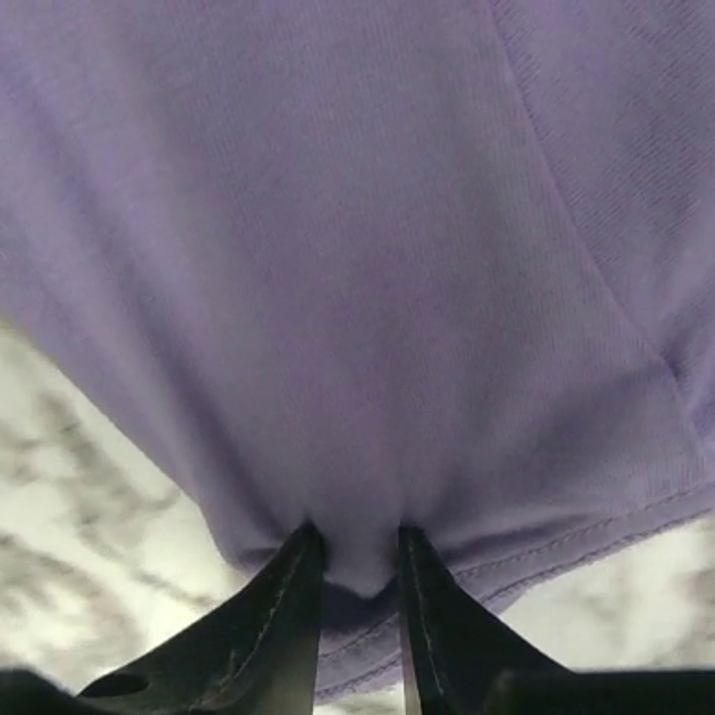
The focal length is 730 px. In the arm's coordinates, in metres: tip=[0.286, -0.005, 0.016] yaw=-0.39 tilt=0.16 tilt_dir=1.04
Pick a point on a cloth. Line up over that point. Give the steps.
Cloth: at (538, 282)
Where the gripper would land: (358, 542)
Error right in the image ≈ 0.031 m
Error up in the image ≈ 0.056 m
Image right, in the arm's axes = (cos(yaw), sin(yaw)) = (cos(-0.39), sin(-0.39)) = (0.925, -0.380)
Image up, in the arm's axes = (-sin(yaw), cos(yaw)) = (0.380, 0.925)
Move = error right · image right + error up · image up = 0.031 · (0.925, -0.380) + 0.056 · (0.380, 0.925) = (0.050, 0.040) m
Target = tip + move = (0.286, -0.005) + (0.050, 0.040) = (0.336, 0.035) m
Length of the move = √(0.050² + 0.040²) = 0.064 m
Already lined up (within 0.02 m)? 0.064 ≥ 0.02, so no
